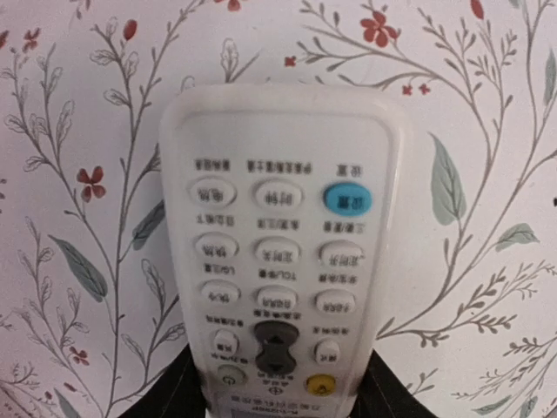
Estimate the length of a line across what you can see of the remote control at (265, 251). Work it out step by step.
Actual size ≈ 4.5 cm
Edge pixels: (171, 251), (382, 251)
Size in the image = 382 - 171 = 211 px
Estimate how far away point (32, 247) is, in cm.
10.1
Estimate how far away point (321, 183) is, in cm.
5.4
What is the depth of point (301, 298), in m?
0.061
